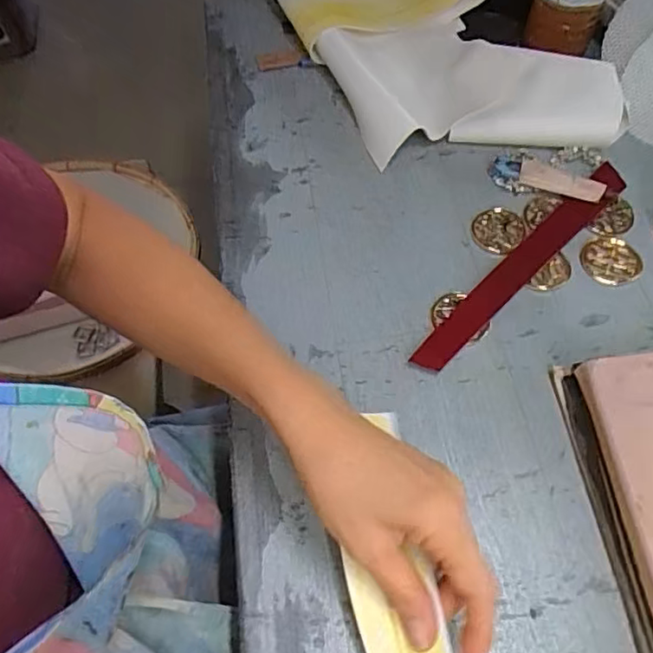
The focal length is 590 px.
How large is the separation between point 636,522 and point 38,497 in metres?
0.327

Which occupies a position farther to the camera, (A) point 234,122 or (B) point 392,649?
(A) point 234,122

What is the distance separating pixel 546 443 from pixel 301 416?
0.641 ft

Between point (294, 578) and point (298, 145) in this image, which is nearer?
point (294, 578)

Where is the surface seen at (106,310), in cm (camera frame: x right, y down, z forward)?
(-14.5, -1.1, 38.5)

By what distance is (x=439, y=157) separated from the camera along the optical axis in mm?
548

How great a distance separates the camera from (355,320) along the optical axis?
0.461 meters

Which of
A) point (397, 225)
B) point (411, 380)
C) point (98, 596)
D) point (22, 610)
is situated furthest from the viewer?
point (397, 225)

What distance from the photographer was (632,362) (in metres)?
0.393

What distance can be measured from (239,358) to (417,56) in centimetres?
42.5

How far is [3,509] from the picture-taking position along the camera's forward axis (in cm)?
25.8

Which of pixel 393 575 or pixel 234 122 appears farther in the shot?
pixel 234 122

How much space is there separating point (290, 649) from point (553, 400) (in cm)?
24.4

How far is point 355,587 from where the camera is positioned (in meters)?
0.335

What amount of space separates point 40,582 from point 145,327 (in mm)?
157

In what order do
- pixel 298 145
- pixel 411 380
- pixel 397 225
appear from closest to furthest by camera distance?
pixel 411 380 < pixel 397 225 < pixel 298 145

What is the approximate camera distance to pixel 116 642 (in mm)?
355

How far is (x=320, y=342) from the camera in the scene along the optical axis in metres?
0.452

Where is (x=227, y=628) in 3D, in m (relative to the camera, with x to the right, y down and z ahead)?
(-0.073, 0.223, 0.432)

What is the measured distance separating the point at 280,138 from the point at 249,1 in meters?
0.221

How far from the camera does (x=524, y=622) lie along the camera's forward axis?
358mm

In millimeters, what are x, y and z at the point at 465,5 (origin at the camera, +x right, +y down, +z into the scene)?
(150, -347, 633)

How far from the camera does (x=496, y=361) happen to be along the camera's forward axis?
442 millimetres
